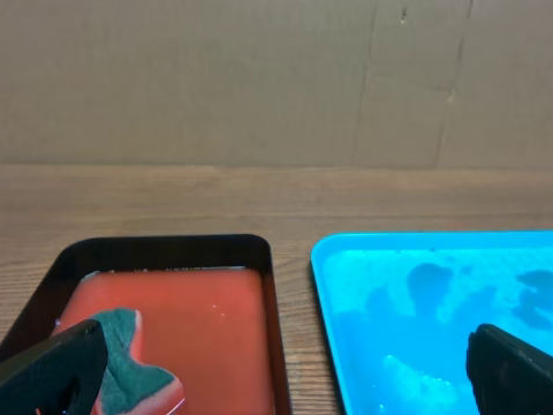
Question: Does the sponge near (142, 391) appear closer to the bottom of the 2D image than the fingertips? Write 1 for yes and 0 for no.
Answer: 1.

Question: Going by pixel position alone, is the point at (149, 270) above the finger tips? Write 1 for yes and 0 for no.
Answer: 1.

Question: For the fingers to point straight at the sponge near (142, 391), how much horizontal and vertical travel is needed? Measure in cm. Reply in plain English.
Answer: Before approaching the sponge near (142, 391), the arm must first move 9.0 cm left and 13.1 cm down.

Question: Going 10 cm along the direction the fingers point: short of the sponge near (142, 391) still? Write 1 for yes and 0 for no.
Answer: 0

